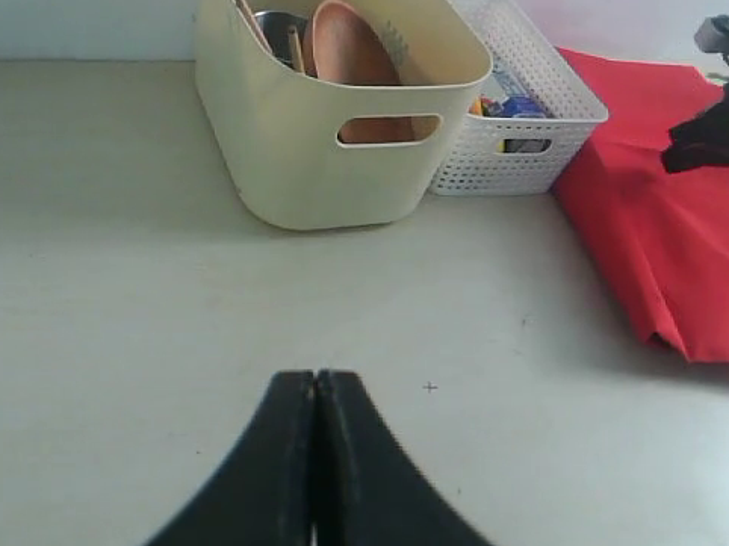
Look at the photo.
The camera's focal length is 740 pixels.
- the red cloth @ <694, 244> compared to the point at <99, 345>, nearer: The point at <99, 345>.
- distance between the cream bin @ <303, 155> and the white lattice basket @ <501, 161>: 21 cm.
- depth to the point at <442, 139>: 54 cm.
